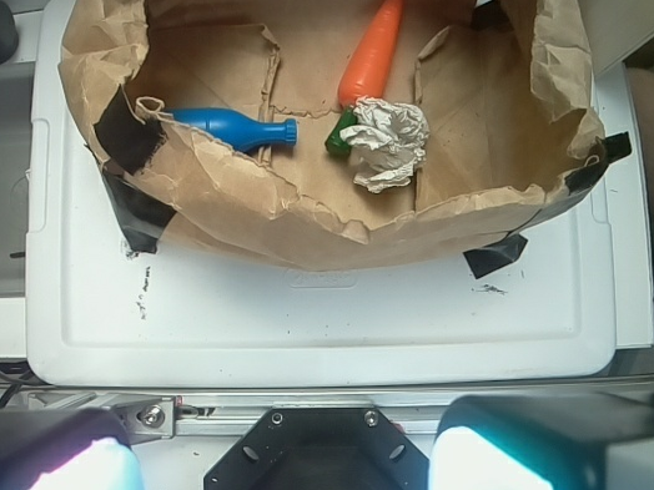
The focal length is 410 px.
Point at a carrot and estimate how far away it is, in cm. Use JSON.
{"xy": [375, 50], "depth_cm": 26.5}
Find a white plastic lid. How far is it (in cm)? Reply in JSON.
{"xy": [313, 314], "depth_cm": 28.0}
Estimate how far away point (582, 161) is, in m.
0.172
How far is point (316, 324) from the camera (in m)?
0.279
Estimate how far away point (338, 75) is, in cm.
29.0
